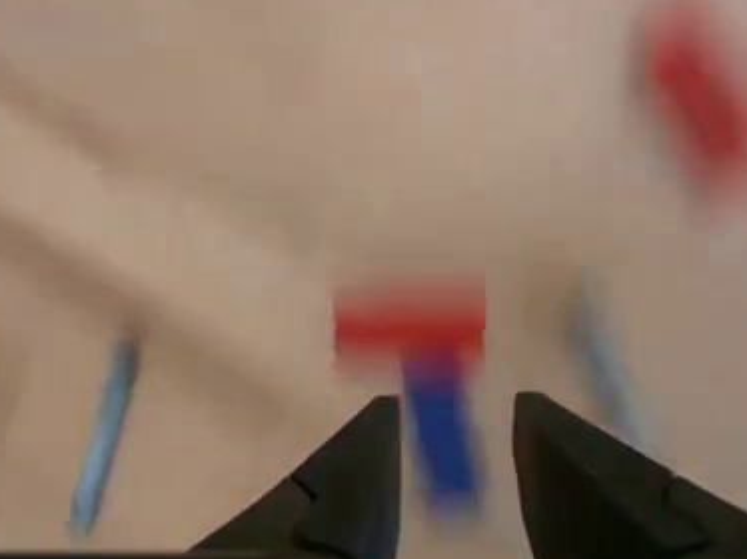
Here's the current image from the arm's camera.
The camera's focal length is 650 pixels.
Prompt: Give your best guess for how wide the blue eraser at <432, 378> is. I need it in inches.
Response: Looks like 0.8 in.

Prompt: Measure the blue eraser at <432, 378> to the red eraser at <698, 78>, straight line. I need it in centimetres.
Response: I get 12.2 cm.

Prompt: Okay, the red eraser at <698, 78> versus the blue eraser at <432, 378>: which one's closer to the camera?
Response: Closer: the red eraser

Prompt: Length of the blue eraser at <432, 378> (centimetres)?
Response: It measures roughly 5.3 cm.

